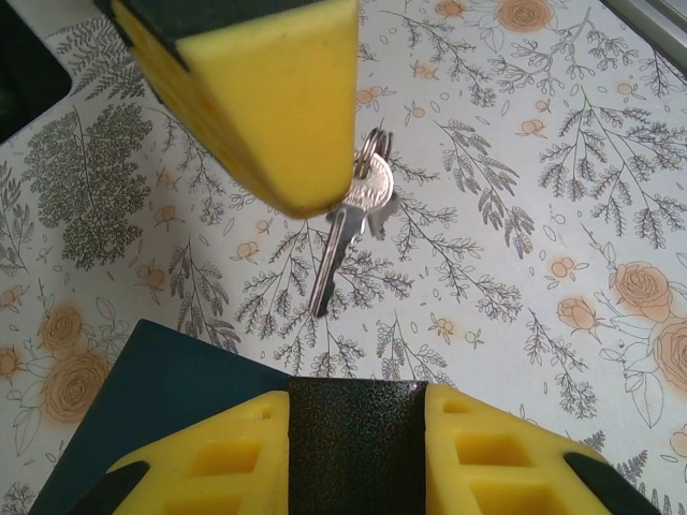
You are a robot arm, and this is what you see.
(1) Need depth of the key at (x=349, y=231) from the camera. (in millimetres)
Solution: 93
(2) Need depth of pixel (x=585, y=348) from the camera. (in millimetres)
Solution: 216
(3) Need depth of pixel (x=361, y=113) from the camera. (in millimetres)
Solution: 297
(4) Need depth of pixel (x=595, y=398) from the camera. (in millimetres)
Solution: 206
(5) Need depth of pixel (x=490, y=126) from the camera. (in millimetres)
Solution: 278
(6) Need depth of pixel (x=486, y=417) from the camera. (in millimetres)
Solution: 76
